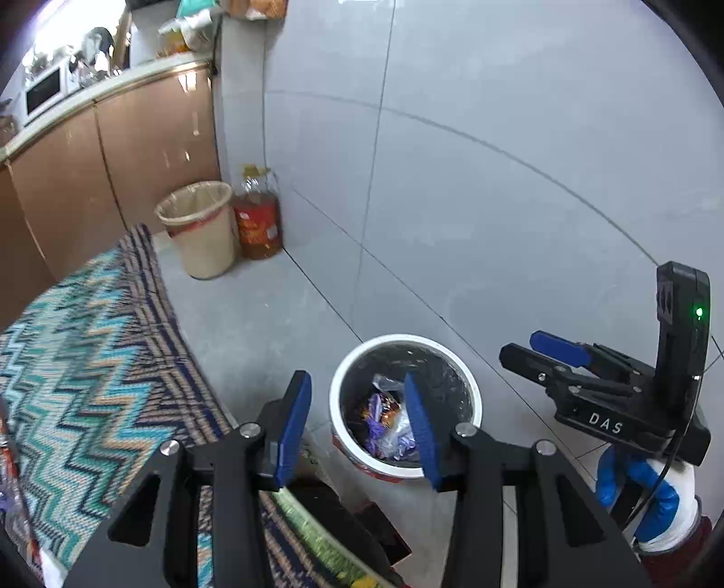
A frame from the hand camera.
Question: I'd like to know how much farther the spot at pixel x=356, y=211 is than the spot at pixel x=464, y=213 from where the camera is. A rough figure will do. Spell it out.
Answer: Twenty-one centimetres

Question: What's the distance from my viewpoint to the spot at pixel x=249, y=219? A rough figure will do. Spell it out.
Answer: Eighty-seven centimetres

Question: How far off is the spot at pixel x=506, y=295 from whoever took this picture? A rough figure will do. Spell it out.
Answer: Thirty-five centimetres

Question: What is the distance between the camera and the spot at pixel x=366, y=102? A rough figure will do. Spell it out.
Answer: Forty centimetres

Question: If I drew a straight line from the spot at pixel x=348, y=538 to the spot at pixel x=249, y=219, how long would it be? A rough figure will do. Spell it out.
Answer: Ninety-three centimetres

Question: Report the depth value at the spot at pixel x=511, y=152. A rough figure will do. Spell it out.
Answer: Twenty-five centimetres

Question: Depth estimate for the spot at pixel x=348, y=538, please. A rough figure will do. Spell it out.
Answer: Twenty-nine centimetres

